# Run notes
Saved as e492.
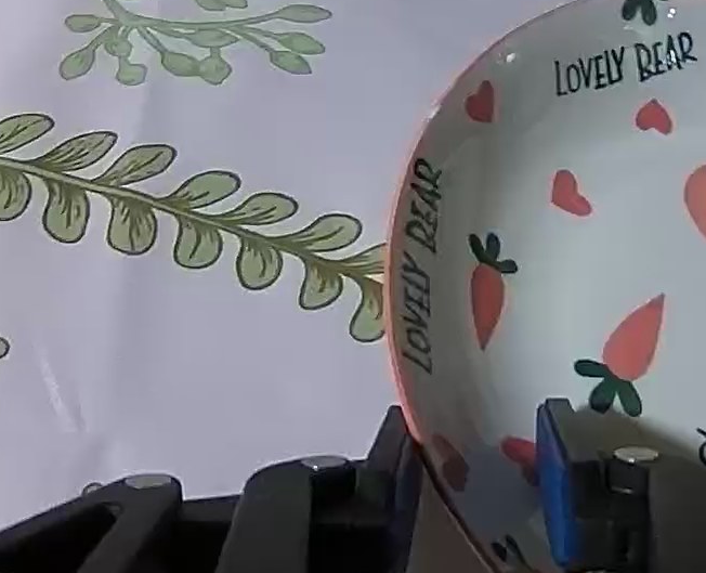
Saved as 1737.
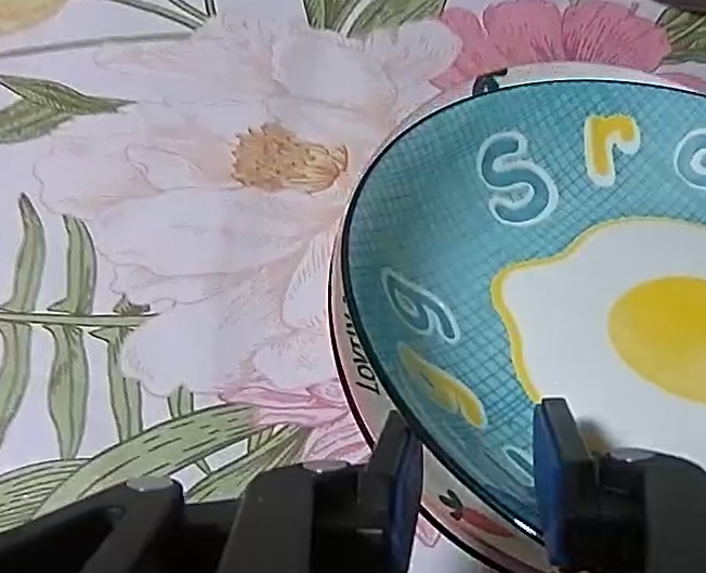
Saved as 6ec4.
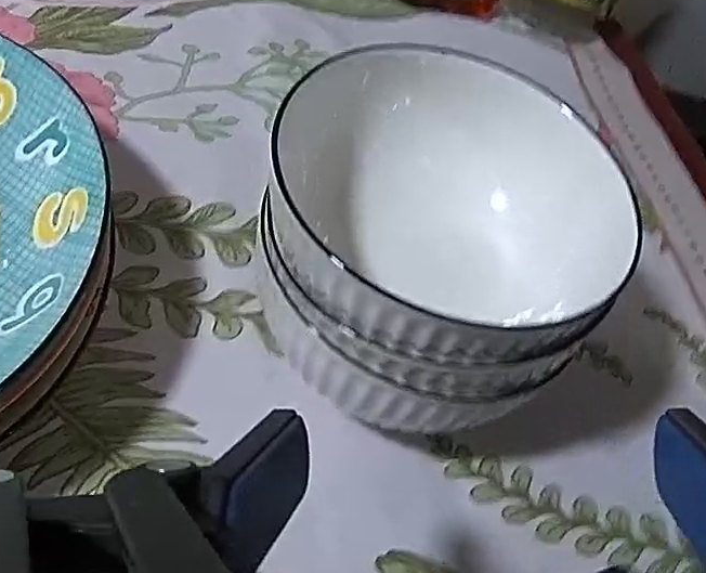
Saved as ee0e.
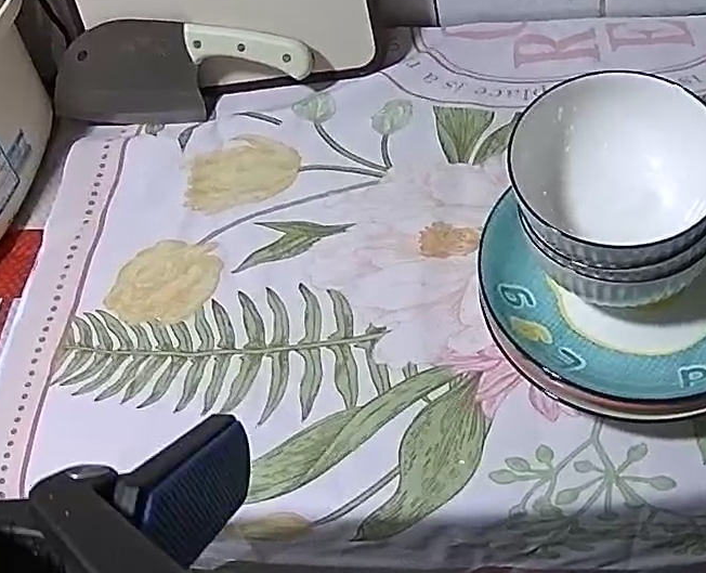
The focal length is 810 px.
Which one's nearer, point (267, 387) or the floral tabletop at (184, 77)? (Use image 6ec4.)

point (267, 387)

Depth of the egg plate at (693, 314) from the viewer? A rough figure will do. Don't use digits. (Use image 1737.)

two hundred seventeen millimetres

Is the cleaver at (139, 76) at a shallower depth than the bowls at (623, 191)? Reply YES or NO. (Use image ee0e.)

NO

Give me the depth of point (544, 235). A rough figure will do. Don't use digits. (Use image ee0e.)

four hundred two millimetres

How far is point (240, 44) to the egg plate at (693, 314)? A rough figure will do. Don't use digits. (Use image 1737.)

two hundred twenty-three millimetres

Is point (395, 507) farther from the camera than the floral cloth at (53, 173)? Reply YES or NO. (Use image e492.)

NO

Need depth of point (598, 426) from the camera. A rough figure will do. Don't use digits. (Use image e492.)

one hundred seventy-seven millimetres

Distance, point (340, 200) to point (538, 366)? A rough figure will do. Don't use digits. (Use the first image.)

sixty-six millimetres

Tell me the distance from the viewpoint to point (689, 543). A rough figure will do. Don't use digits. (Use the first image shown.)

seventy-nine millimetres

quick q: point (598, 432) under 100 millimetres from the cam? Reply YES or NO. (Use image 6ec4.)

NO

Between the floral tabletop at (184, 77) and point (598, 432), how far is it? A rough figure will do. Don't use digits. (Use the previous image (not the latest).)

two hundred fifty-six millimetres

